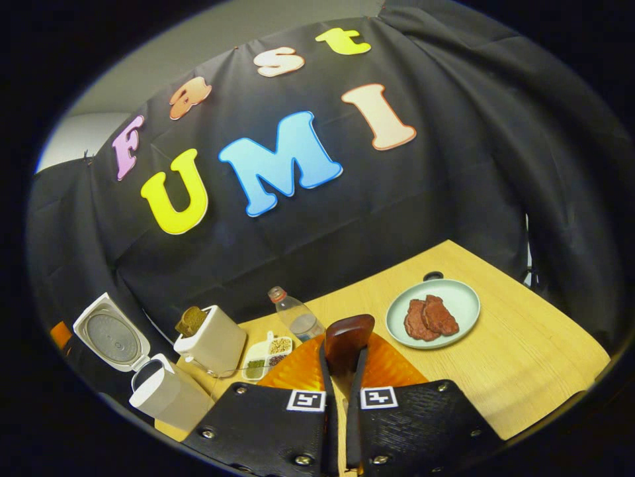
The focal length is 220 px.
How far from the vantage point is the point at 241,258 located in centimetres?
72.0

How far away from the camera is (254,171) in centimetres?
65.7

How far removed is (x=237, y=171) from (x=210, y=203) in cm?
15.9

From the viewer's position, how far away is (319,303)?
0.63 meters

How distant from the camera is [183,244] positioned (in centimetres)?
71.2

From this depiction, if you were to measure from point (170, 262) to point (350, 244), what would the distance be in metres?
0.74

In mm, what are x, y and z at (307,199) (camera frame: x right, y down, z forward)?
(-34, -142, 669)

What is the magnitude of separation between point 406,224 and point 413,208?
0.07 metres

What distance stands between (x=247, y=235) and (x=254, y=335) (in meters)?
0.38

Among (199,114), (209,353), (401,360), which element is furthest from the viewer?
(199,114)

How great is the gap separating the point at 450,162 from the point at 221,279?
95.8 cm

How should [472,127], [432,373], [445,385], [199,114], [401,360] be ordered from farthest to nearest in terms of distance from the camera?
[199,114], [472,127], [432,373], [401,360], [445,385]

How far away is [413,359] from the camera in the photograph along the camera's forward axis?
29.9 cm

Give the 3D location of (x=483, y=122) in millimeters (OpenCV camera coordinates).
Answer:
(575, -489, 471)

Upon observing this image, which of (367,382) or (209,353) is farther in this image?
(209,353)

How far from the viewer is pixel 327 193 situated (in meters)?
0.66

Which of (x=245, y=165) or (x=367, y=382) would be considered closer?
(x=367, y=382)

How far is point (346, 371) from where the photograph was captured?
0.327 feet

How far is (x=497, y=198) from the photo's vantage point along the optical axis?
1.808ft

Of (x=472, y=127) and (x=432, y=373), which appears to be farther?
(x=472, y=127)

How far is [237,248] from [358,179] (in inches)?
19.21

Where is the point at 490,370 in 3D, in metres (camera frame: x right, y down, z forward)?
(0.263, 0.238, 0.181)

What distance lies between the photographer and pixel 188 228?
0.70 meters
